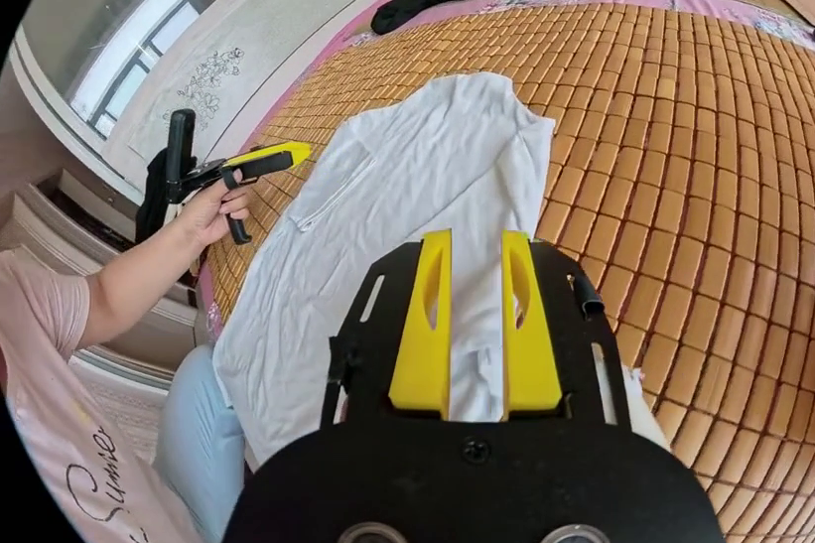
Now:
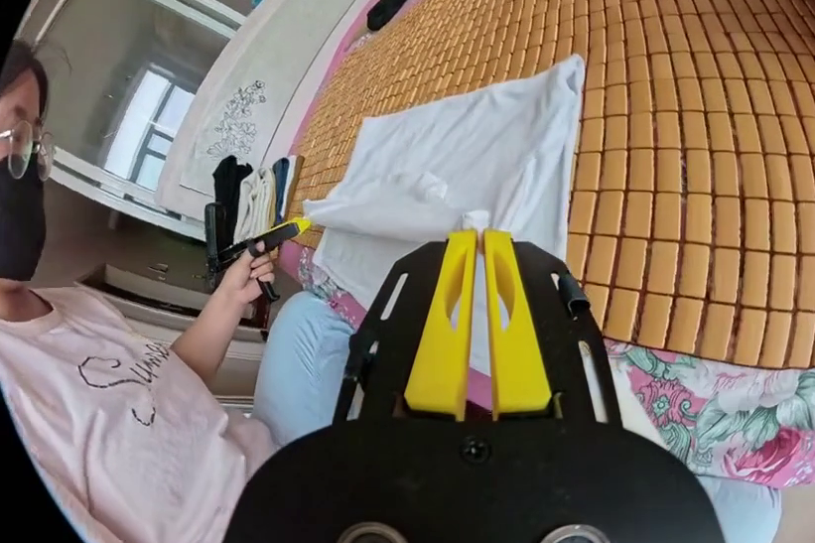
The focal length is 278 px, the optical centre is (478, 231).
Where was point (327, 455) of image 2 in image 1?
on the gripper
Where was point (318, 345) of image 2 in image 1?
[215, 425]
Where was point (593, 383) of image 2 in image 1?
on the gripper
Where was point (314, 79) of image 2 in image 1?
[298, 64]
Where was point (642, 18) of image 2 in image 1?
[694, 293]
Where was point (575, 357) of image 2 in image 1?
on the gripper
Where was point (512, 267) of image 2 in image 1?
moved
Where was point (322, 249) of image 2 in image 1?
[226, 334]
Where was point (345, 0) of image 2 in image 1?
out of view
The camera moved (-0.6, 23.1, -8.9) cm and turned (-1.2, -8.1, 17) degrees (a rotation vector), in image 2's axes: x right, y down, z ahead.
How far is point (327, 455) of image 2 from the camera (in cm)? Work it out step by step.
Match in image 1: it moves with the camera, so can't triangulate
Depth ~ 4.0 cm
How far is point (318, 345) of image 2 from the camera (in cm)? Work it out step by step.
Match in image 1: (215, 425)
Lens distortion: too large to triangulate
Depth ~ 41.4 cm
